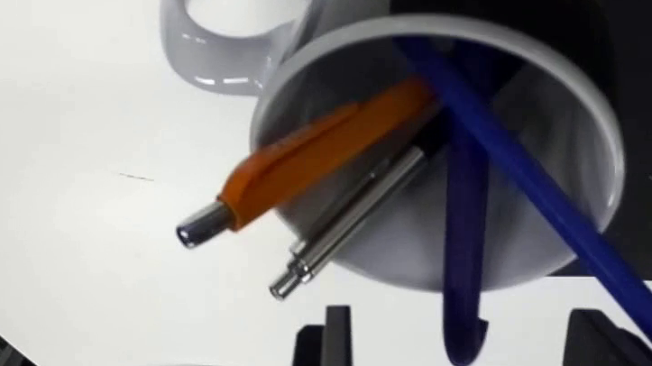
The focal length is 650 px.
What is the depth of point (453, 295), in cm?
17.6
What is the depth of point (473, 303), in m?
0.18
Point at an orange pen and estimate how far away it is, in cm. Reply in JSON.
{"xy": [287, 166], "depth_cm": 15.7}
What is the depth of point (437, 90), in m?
0.16
